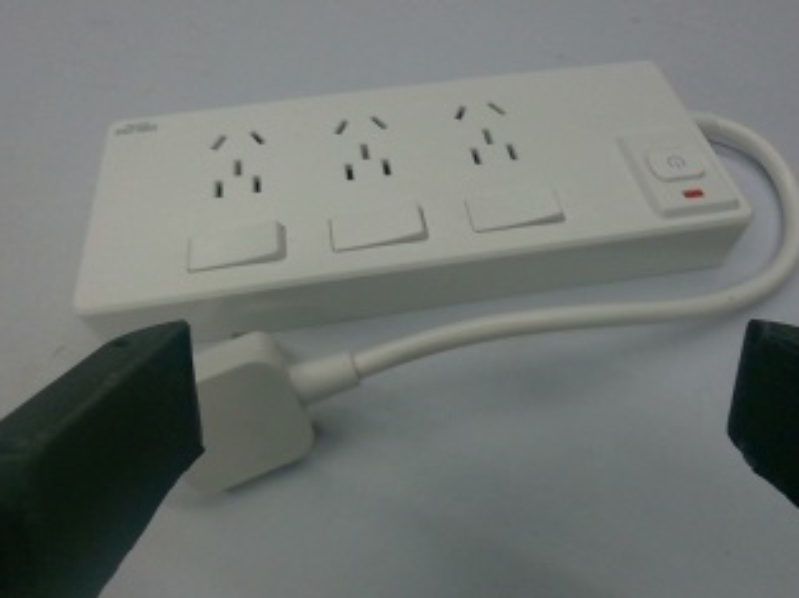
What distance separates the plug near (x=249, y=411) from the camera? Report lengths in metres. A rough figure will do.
Maybe 0.14 metres.
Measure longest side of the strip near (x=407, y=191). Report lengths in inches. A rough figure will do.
It comes to about 8 inches.
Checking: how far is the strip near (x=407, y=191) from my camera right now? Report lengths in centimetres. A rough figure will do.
I'd say 18 centimetres.
